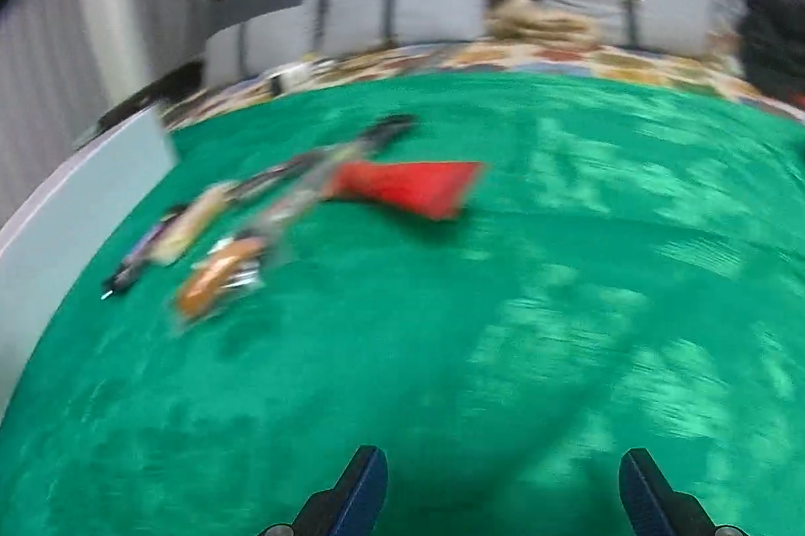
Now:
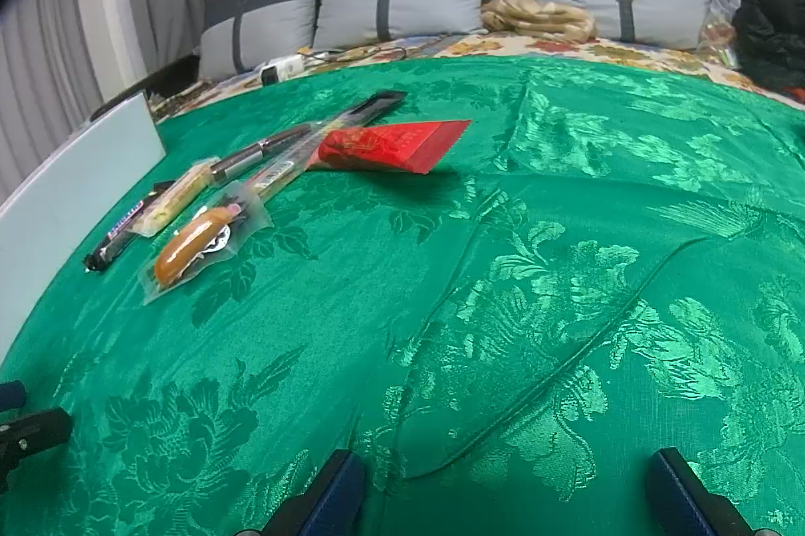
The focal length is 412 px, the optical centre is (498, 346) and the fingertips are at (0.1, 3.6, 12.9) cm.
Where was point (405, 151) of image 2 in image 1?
[421, 194]
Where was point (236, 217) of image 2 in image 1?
[258, 252]
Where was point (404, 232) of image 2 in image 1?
[421, 274]
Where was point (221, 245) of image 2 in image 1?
[245, 280]
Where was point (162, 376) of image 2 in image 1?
[197, 410]
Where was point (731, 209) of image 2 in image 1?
[730, 245]
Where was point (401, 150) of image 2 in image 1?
[417, 192]
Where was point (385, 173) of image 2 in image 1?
[401, 211]
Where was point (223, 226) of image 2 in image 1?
[244, 260]
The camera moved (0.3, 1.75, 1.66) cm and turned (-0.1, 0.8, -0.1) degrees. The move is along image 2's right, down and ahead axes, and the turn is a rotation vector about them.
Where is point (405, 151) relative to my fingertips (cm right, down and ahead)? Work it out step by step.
Same point in image 1: (421, 194)
Lens distortion: too large to triangulate
Estimated depth ~ 18.6 cm
Right of the camera ~ -4.7 cm
Down from the camera ~ -9.8 cm
Offset = (right, down, depth) - fingertips = (-4.7, -9.8, 18.6) - (0.1, 3.6, 12.9) = (-4.8, -13.4, 5.7) cm
Would the fingertips close on that exact spot? no
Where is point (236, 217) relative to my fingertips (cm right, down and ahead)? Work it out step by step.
Same point in image 1: (258, 252)
Lens distortion: too large to triangulate
Estimated depth ~ 20.0 cm
Right of the camera ~ -15.6 cm
Down from the camera ~ -7.7 cm
Offset = (right, down, depth) - fingertips = (-15.6, -7.7, 20.0) - (0.1, 3.6, 12.9) = (-15.7, -11.3, 7.1) cm
Would the fingertips close on that exact spot? no
